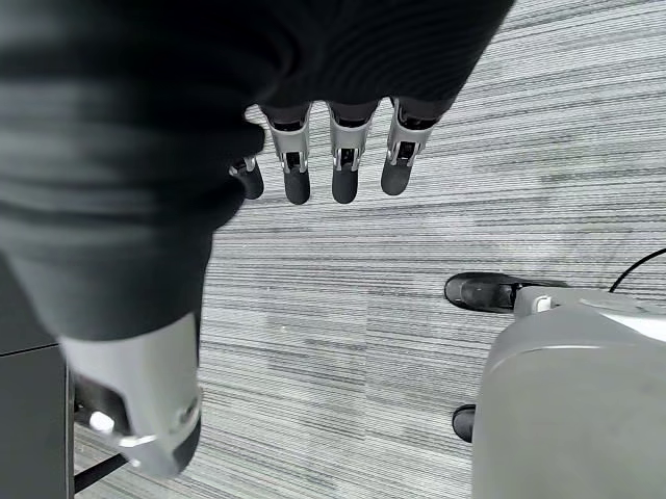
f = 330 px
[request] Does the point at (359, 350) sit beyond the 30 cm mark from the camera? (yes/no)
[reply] yes
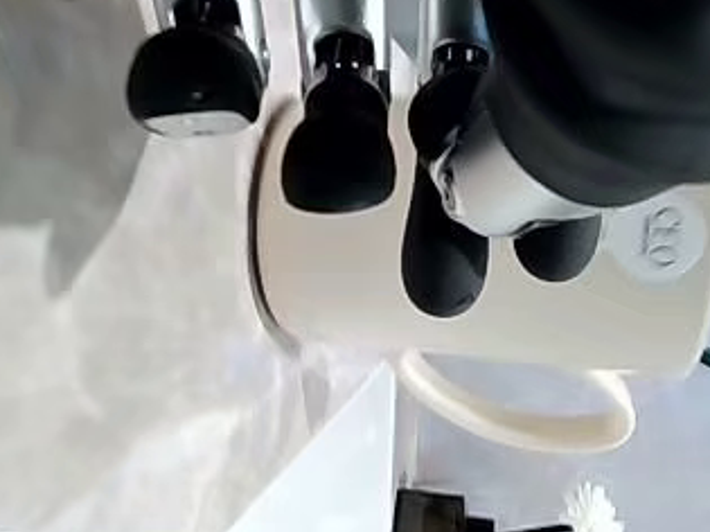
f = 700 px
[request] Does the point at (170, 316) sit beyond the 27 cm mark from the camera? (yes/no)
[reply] no
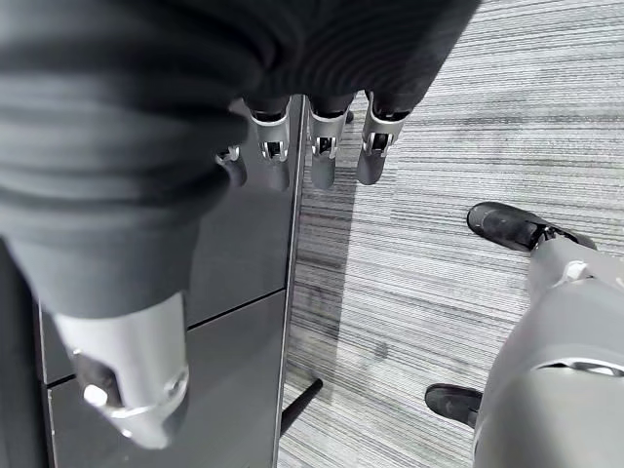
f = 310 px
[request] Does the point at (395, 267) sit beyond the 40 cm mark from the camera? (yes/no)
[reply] yes
